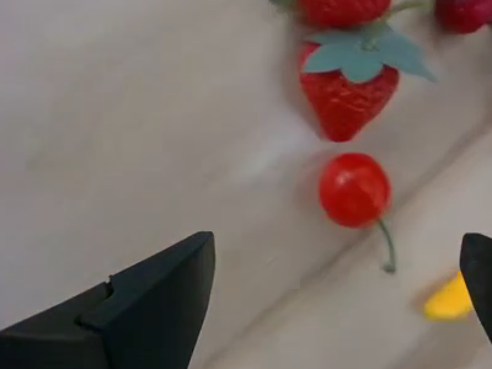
- Estimate the sideways and vertical offset of the cherry at [354, 191] from the gripper's line of sight. Give it in millimetres.
- 7 millimeters to the right, 6 millimeters up
- How far does the hand have to reach forward to get level with the cherry at [354, 191]?
A) 45 millimeters B) 28 millimeters
- B)
